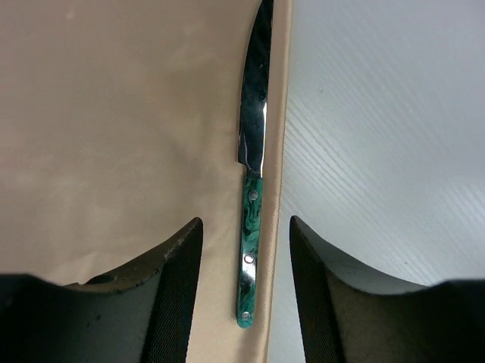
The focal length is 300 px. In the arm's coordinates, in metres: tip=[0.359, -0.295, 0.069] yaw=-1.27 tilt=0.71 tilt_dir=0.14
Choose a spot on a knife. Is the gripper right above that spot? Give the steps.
Knife: pixel (251, 115)
Going straight down, the gripper lands at: (232, 194)
Offset right in the image ≈ 0.012 m
Offset up in the image ≈ 0.054 m
Image right, in the arm's axes = (cos(yaw), sin(yaw)) = (cos(-1.27), sin(-1.27)) = (0.296, -0.955)
Image up, in the arm's axes = (-sin(yaw), cos(yaw)) = (0.955, 0.296)
Move = offset right × image right + offset up × image up = 0.012 × (0.296, -0.955) + 0.054 × (0.955, 0.296) = (0.055, 0.005) m
Goal = tip + move = (0.359, -0.295) + (0.055, 0.005) = (0.414, -0.290) m
Distance to move = √(0.055² + 0.005²) = 0.055 m
Lined up (within 0.02 m)? 0.055 ≥ 0.02, so no
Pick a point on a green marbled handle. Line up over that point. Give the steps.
Green marbled handle: pixel (253, 183)
Going straight down, the gripper lands at: (232, 194)
Offset right in the image ≈ 0.013 m
Offset up in the image ≈ 0.008 m
Image right, in the arm's axes = (cos(yaw), sin(yaw)) = (cos(-1.27), sin(-1.27)) = (0.296, -0.955)
Image up, in the arm's axes = (-sin(yaw), cos(yaw)) = (0.955, 0.296)
Move = offset right × image right + offset up × image up = 0.013 × (0.296, -0.955) + 0.008 × (0.955, 0.296) = (0.011, -0.010) m
Goal = tip + move = (0.359, -0.295) + (0.011, -0.010) = (0.370, -0.305) m
Distance to move = √(0.011² + (-0.010)²) = 0.015 m
Already lined up (within 0.02 m)? 0.015 < 0.02, so yes
